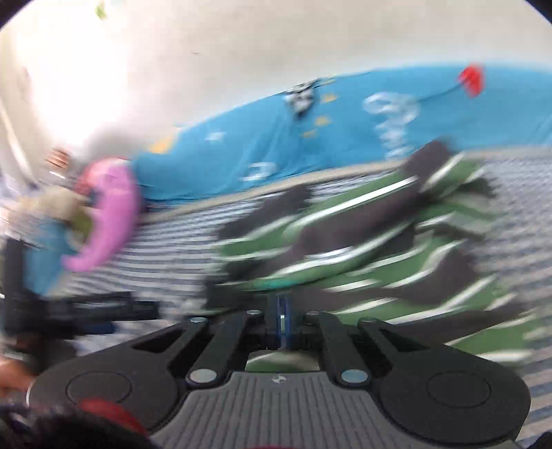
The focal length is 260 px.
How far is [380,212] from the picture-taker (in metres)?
0.248

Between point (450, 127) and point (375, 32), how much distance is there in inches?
9.51

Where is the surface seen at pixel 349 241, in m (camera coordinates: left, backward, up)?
(-0.074, -0.260, -0.002)

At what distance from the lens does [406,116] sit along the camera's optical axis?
36.8 centimetres

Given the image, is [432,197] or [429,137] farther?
[429,137]

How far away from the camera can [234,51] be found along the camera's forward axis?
0.459 meters

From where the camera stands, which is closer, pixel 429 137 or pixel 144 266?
pixel 429 137

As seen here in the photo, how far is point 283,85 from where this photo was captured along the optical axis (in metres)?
0.490

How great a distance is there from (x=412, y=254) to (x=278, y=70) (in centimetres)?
46.1

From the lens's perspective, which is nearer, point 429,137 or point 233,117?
point 429,137

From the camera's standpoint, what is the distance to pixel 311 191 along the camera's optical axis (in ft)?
1.150

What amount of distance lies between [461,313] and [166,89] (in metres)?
0.751

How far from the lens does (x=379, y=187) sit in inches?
9.95

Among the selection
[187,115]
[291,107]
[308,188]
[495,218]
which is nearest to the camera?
[495,218]

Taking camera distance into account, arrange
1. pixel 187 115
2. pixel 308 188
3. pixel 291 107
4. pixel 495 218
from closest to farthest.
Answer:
pixel 495 218 < pixel 308 188 < pixel 291 107 < pixel 187 115

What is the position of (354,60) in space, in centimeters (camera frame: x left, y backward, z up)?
(-15.5, -41.3, 36.3)

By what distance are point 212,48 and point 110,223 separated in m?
0.478

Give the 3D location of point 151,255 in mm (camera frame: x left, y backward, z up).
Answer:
(263, -485, -33)

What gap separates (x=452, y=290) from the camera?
200mm

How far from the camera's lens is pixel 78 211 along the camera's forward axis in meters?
0.568

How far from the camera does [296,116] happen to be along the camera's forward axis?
438 mm

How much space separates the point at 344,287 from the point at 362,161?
0.899 feet

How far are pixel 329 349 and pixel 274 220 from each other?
278mm
